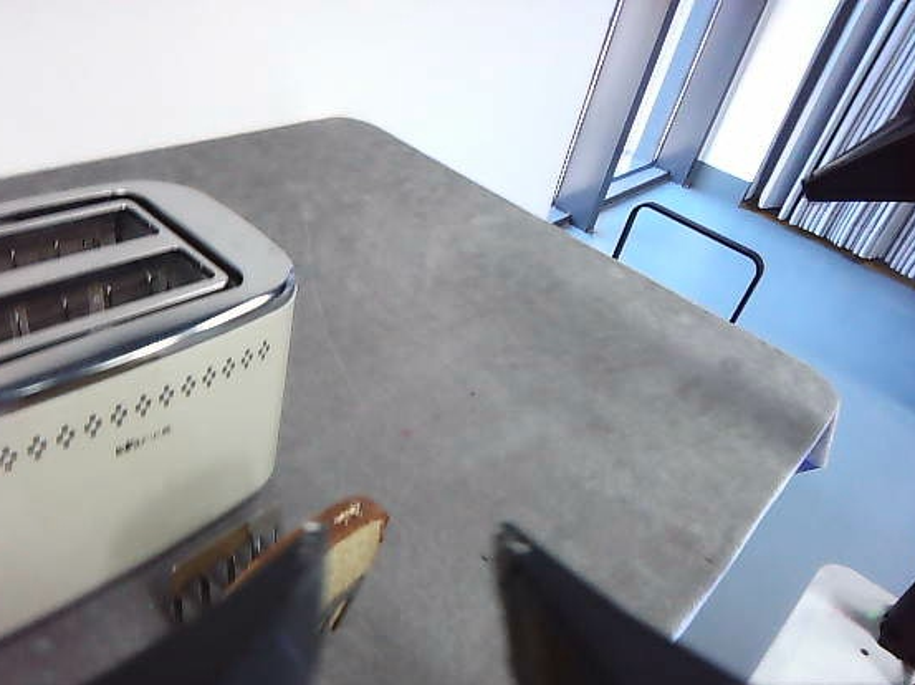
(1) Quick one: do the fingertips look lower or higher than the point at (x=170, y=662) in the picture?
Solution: higher
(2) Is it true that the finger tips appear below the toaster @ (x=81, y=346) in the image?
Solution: yep
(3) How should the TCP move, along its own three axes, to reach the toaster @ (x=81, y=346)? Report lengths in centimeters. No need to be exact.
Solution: left by 15 cm, down by 3 cm, forward by 22 cm
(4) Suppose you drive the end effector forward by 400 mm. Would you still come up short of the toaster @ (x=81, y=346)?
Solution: nope
